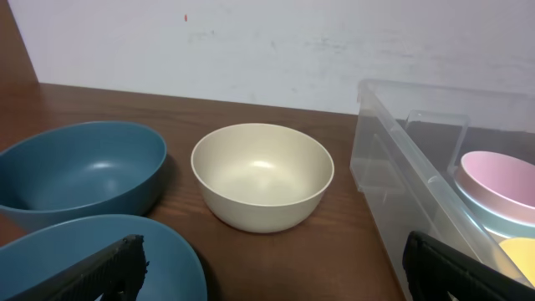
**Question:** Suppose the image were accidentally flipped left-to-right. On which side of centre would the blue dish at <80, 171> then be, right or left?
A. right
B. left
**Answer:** A.

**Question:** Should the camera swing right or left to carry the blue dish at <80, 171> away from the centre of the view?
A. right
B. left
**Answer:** A.

